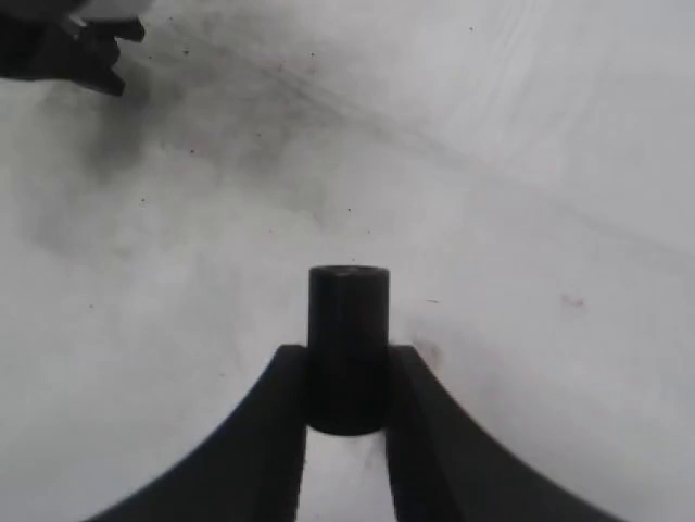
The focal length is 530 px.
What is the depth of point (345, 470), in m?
0.234
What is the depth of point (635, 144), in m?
0.286
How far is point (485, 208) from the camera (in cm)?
26.8
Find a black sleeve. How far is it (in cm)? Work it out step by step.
Position in the image: (348, 326)
Edges: (307, 350), (388, 350)
Span in the image = 388 - 307 = 81 px
Real span: about 1.7 cm
Distance from the camera = focal length * real span / span in the image = 530 * 1.7 / 81 = 11.1 cm
